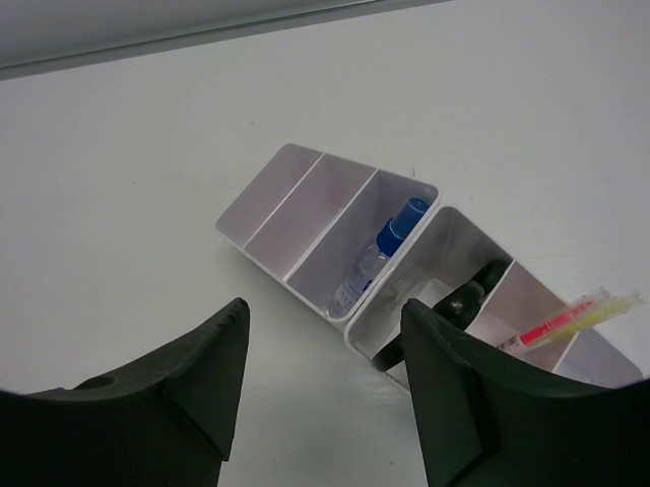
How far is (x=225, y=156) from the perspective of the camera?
0.417m

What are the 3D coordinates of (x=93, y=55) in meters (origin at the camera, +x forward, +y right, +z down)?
(0.535, -0.320, -0.259)

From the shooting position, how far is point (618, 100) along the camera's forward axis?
1.193 feet

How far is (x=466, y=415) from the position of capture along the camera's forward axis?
0.080 m

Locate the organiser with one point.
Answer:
(306,203)

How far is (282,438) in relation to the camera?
0.312 meters

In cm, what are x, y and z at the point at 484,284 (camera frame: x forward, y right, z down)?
(21.7, 8.4, 2.1)

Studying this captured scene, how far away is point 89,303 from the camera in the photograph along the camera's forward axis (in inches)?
15.09

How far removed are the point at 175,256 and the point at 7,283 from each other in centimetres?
18.7

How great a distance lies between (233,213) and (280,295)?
8.7 centimetres

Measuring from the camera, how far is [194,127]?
0.439 m

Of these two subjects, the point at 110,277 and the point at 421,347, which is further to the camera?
the point at 110,277

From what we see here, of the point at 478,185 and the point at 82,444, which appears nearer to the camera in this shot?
the point at 82,444

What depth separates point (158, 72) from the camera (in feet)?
1.574

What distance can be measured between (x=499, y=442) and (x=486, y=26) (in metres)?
0.464

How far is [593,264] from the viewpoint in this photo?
0.317 m

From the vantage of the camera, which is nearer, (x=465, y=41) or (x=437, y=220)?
(x=437, y=220)

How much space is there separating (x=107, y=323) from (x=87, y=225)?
11.3cm
